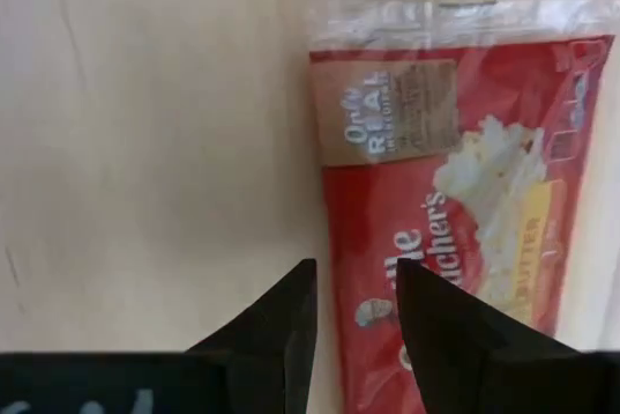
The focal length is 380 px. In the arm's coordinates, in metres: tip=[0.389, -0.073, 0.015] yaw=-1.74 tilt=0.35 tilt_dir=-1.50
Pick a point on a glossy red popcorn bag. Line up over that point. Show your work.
Glossy red popcorn bag: pixel (457, 79)
Where the gripper would land: (343, 254)
Error right in the image ≈ 0.036 m
Error up in the image ≈ 0.054 m
Image right, in the arm's axes = (cos(yaw), sin(yaw)) = (cos(-1.74), sin(-1.74)) = (-0.168, -0.986)
Image up, in the arm's axes = (-sin(yaw), cos(yaw)) = (0.986, -0.168)
Move = error right · image right + error up · image up = 0.036 · (-0.168, -0.986) + 0.054 · (0.986, -0.168) = (0.047, -0.045) m
Target = tip + move = (0.389, -0.073) + (0.047, -0.045) = (0.436, -0.118) m
Length of the move = √(0.047² + (-0.045)²) = 0.065 m
Lined up already (within 0.02 m)? 0.065 ≥ 0.02, so no
